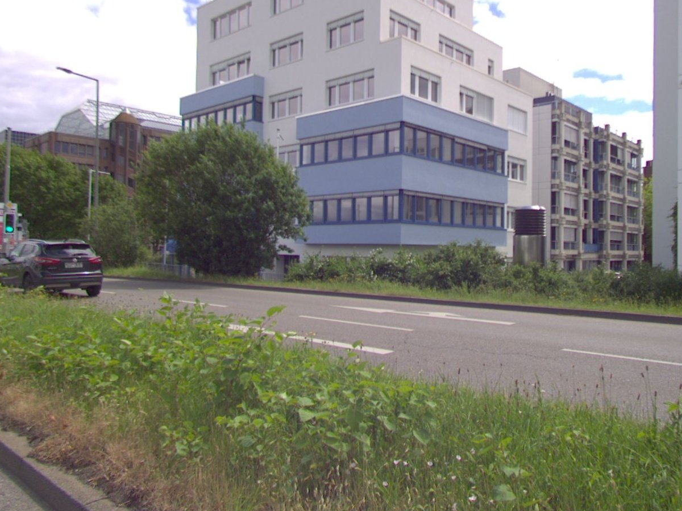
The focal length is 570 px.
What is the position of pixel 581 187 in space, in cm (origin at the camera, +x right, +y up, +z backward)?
(2623, 720, -5942)

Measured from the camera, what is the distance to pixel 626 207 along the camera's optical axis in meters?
69.3

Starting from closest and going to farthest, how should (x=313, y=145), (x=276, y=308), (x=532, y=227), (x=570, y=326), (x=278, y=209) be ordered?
1. (x=570, y=326)
2. (x=276, y=308)
3. (x=278, y=209)
4. (x=532, y=227)
5. (x=313, y=145)

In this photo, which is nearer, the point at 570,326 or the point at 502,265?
the point at 570,326

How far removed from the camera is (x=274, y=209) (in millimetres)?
20978

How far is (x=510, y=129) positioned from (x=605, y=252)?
31.9m

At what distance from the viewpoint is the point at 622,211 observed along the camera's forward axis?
6947cm

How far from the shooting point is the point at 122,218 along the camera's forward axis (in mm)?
28522

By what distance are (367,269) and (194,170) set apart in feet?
26.3

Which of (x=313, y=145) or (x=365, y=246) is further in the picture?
(x=313, y=145)

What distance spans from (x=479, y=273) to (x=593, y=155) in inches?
2054

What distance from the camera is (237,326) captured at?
10541 mm

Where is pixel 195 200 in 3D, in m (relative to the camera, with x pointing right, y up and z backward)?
(-5.44, 2.04, -21.99)

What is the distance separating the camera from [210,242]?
2177cm

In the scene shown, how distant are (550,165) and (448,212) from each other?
84.2 ft

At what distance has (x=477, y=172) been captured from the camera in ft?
117

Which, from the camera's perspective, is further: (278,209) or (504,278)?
(278,209)

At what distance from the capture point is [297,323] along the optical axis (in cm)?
1076

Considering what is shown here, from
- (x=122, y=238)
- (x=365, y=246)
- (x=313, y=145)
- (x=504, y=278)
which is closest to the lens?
(x=504, y=278)

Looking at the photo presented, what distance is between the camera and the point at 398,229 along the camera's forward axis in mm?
30575

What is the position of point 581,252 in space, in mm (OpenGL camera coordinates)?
(26104, 277, -59429)

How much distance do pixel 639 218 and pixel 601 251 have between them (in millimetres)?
13133

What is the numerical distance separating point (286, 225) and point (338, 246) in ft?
44.0
